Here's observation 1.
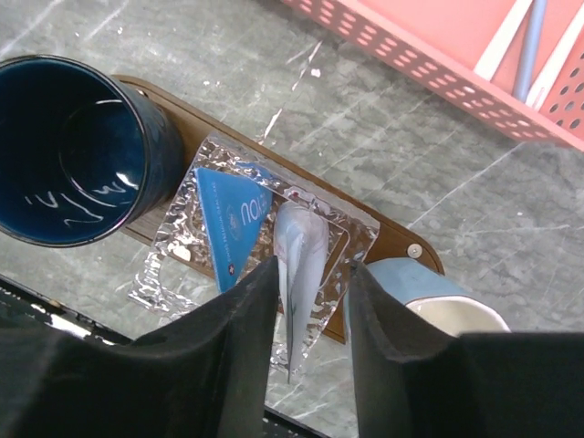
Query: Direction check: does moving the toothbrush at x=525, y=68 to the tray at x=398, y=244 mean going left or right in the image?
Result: Left.
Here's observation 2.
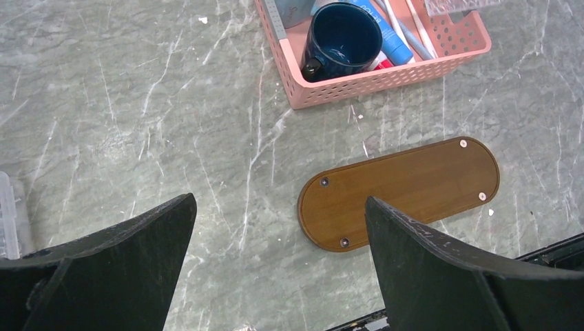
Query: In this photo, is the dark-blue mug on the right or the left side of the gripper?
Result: Right.
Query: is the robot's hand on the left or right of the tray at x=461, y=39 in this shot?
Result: Left.
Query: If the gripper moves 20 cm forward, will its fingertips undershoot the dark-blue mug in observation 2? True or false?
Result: True.
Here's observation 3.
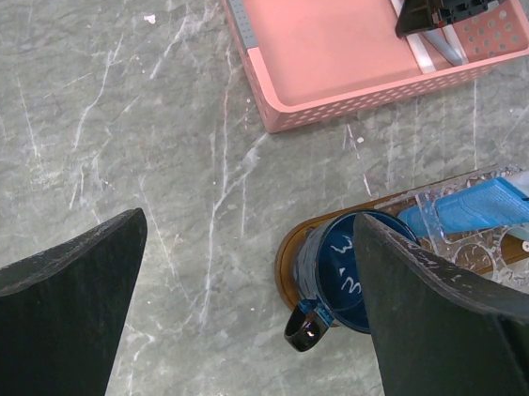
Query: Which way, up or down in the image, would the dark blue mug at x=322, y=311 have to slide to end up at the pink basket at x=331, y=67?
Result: Up.
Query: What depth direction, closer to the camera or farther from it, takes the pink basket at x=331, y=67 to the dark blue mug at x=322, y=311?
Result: Closer.
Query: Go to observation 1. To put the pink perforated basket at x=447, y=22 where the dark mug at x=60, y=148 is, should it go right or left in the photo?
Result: Left.
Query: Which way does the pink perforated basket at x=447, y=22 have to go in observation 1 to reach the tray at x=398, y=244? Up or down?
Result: Down.
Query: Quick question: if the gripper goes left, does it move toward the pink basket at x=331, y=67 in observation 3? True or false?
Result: False.
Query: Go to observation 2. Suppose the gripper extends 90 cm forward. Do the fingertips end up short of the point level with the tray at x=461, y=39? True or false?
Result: False.
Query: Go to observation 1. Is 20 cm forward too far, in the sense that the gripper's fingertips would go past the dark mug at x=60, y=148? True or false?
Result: True.
